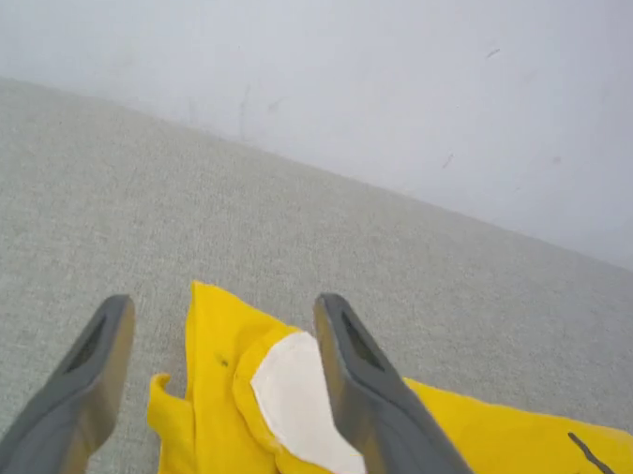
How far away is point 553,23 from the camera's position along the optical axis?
20.27 inches

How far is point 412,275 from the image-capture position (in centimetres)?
33.2

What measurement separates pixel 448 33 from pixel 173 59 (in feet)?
0.997

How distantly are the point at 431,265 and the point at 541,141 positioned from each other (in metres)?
0.344

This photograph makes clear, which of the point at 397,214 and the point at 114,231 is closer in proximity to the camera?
the point at 114,231

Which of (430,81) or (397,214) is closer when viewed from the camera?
(397,214)

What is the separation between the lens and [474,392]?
265 mm

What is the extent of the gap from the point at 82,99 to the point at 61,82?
0.197 meters

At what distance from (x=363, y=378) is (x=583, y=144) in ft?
2.087

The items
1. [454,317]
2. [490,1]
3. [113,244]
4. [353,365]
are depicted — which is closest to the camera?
[353,365]

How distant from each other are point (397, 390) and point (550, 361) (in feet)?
0.912

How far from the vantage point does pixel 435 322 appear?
30.0 centimetres

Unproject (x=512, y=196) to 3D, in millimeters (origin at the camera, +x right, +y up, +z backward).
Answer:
(258, 54, -661)

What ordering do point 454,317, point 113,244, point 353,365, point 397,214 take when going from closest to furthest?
point 353,365 < point 113,244 < point 454,317 < point 397,214

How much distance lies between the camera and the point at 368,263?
1.060 ft

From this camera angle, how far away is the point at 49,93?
362 millimetres

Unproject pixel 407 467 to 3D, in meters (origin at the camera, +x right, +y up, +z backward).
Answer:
(0.012, -0.032, -0.065)

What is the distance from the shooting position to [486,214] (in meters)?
0.678

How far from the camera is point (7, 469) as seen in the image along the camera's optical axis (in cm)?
5.4

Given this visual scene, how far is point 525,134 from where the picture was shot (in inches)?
23.68

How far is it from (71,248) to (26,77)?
1.355 ft

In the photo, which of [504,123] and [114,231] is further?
[504,123]

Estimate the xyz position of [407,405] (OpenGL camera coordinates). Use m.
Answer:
(0.014, -0.026, -0.074)
